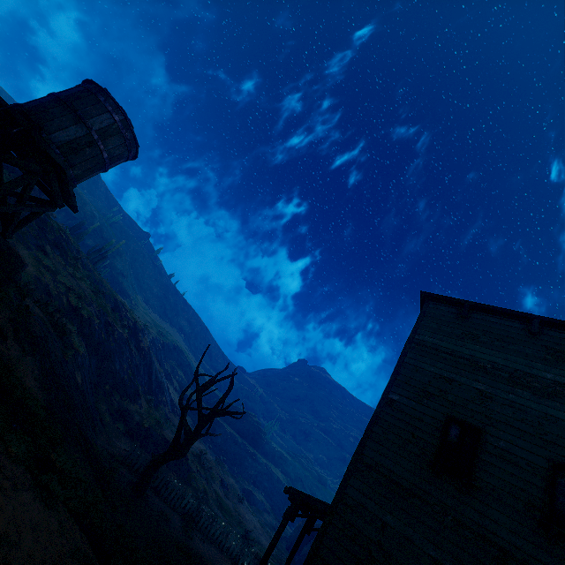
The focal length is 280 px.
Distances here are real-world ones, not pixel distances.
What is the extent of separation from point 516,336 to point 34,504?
38.6ft

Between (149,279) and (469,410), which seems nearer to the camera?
(469,410)

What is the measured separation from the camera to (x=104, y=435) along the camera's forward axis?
15633 millimetres

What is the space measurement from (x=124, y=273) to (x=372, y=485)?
2310 inches

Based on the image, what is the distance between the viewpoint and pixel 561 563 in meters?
5.10

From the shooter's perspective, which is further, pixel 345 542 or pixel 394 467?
pixel 394 467

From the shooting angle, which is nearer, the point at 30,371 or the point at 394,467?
the point at 394,467

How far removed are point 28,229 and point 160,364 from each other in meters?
27.7

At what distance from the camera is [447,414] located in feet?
24.1

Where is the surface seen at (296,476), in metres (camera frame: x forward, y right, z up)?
(56.88, 2.75, -39.01)

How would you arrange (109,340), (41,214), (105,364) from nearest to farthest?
(41,214) < (105,364) < (109,340)

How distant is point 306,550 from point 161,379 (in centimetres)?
2320

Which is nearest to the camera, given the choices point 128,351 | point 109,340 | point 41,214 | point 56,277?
point 41,214

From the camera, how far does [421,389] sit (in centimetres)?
805

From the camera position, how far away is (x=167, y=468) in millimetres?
19891

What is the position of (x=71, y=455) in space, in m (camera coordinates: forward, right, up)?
(7.57, -5.64, -4.65)

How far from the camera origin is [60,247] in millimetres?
21750

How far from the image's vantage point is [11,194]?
30.0 ft

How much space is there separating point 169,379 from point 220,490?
21802 mm

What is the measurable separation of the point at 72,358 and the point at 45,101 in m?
10.9

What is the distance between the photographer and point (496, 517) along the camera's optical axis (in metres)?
5.75

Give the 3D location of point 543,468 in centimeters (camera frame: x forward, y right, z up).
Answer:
(611, 564, -402)

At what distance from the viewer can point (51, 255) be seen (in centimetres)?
1975
